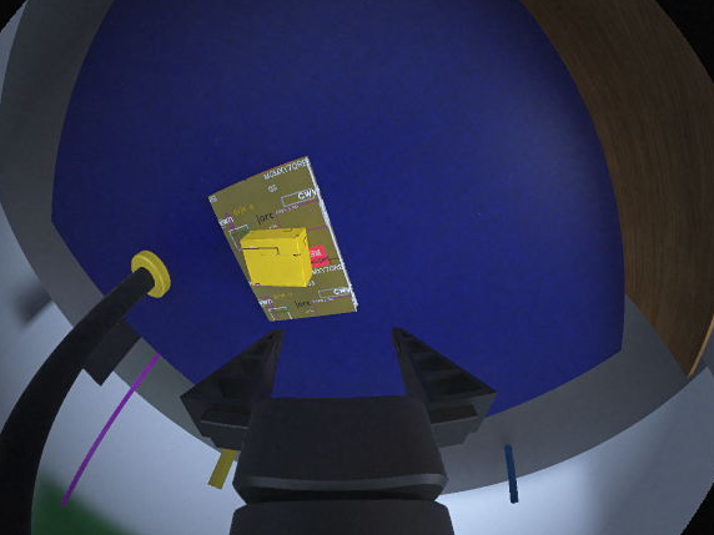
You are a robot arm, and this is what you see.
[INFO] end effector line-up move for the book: Left 6 centimetres and up 4 centimetres.
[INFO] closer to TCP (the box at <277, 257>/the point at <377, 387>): The box.
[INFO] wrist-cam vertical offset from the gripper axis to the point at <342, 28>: Up 23 centimetres.
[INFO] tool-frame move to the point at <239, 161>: Left 11 centimetres, up 10 centimetres and forward 20 centimetres.
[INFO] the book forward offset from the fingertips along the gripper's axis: 18 centimetres.
